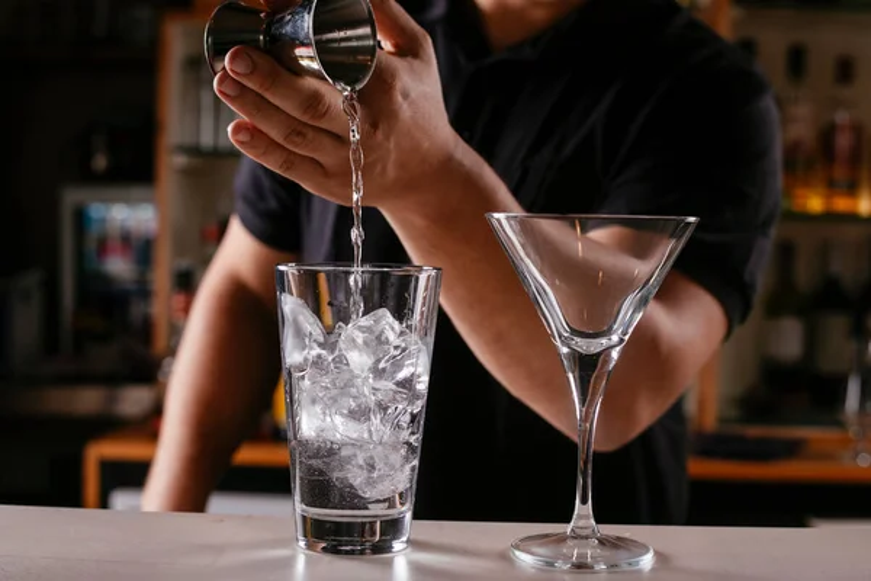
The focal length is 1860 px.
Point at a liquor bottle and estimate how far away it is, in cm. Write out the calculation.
Position in the image: (831, 333)
Edges: (828, 410), (835, 244)
Span in pixels = √((835 − 828)² + (410 − 244)²) = 166 px
Physical span ≈ 25.6 cm
Depth = focal length × physical span ÷ span in pixels = 1860 × 25.6 ÷ 166 = 286.8 cm
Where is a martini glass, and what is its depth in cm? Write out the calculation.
Position in the image: (588, 339)
Edges: (582, 568), (594, 217)
Span in pixels = √((594 − 582)² + (568 − 217)²) = 351 px
Physical span ≈ 19.2 cm
Depth = focal length × physical span ÷ span in pixels = 1860 × 19.2 ÷ 351 = 101.7 cm
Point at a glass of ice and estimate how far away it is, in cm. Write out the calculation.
Position in the image: (354, 398)
Edges: (352, 552), (360, 267)
Span in pixels = √((360 − 352)² + (552 − 267)²) = 285 px
Physical span ≈ 15.2 cm
Depth = focal length × physical span ÷ span in pixels = 1860 × 15.2 ÷ 285 = 99.2 cm
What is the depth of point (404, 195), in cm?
117.9
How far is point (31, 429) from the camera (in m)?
3.192
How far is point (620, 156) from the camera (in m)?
1.485
